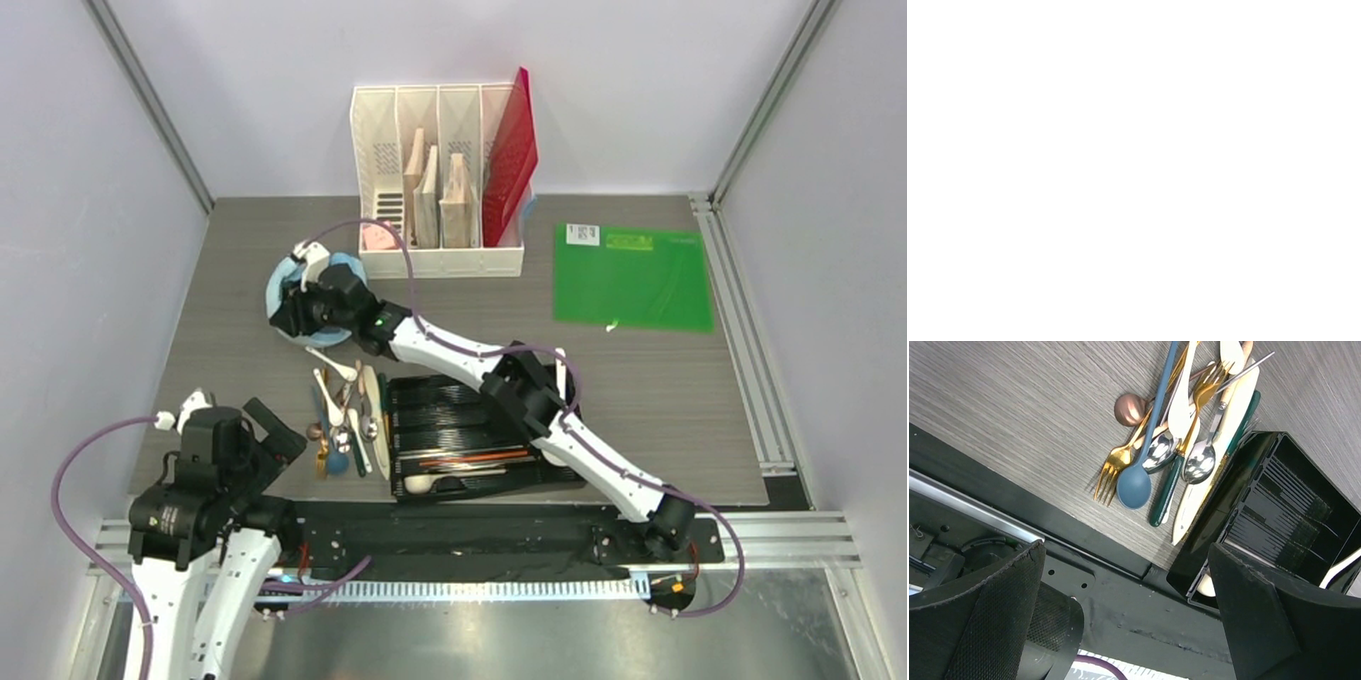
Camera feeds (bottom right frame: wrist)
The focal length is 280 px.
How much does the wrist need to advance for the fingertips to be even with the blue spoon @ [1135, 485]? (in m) About 0.121 m.
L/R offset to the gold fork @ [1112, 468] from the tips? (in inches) Left by 0.7 in.
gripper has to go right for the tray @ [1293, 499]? Yes.
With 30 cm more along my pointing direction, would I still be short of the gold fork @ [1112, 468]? No.
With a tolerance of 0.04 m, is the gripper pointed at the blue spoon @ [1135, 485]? No.
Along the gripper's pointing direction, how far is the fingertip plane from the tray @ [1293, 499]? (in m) About 0.190 m.
